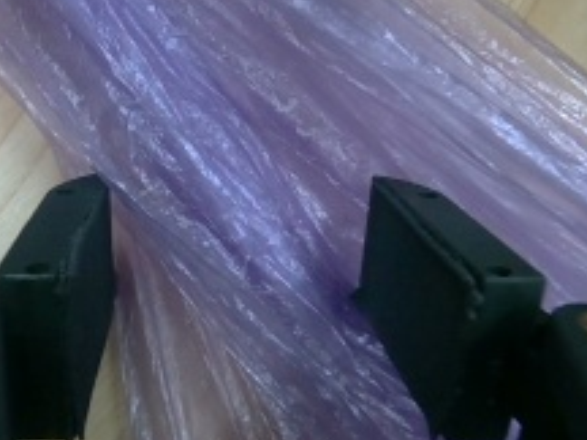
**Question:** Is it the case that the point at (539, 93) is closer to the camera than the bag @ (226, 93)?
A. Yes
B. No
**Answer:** B.

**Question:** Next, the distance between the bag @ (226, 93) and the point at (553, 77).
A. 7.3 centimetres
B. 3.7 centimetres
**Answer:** A.

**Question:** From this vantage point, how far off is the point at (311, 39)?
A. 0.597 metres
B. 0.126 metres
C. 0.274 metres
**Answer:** B.

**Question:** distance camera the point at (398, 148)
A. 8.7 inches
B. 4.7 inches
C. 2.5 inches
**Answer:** B.

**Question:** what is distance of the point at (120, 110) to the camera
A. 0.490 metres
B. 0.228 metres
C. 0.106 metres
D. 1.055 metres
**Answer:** C.

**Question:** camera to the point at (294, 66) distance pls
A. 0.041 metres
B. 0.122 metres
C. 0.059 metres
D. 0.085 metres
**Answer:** B.

